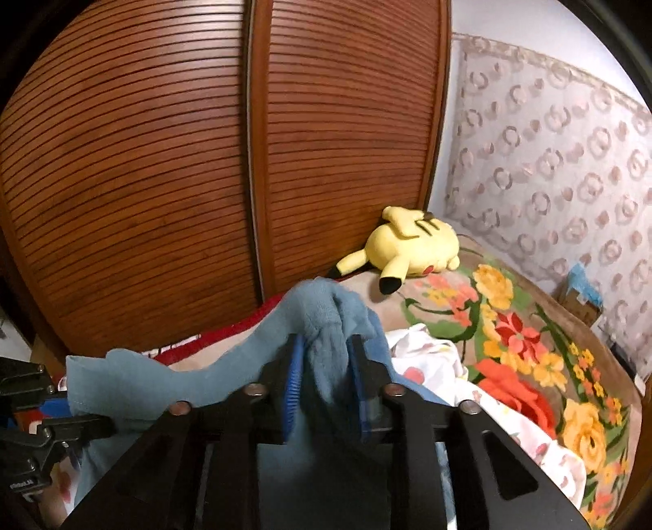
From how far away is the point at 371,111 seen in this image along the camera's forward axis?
60.2 cm

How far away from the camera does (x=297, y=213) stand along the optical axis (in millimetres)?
670

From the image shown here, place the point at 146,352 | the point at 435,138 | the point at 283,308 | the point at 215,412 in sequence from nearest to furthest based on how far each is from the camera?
the point at 215,412, the point at 283,308, the point at 146,352, the point at 435,138

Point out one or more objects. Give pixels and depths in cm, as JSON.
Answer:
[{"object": "wooden louvred wardrobe doors", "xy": [203, 162], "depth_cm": 47.6}, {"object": "floral blanket", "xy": [529, 347], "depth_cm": 60.5}]

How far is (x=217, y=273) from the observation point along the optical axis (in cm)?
65.4

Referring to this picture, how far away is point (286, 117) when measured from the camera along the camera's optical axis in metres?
0.492

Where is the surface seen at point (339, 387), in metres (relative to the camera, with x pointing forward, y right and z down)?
(0.099, 0.007, 0.045)

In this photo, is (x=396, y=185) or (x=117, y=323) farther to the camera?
(x=396, y=185)

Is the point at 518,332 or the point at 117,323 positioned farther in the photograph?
the point at 518,332

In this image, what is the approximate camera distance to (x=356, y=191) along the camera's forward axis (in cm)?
74.8

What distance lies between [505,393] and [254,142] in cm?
85.9

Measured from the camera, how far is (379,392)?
75mm

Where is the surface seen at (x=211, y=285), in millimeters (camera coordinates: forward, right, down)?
(661, -310, 15)

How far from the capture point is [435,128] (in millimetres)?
768

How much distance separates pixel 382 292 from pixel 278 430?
2.156 ft

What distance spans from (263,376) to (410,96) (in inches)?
35.15

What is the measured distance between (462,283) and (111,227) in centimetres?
105.1

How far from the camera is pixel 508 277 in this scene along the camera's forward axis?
85.6 cm
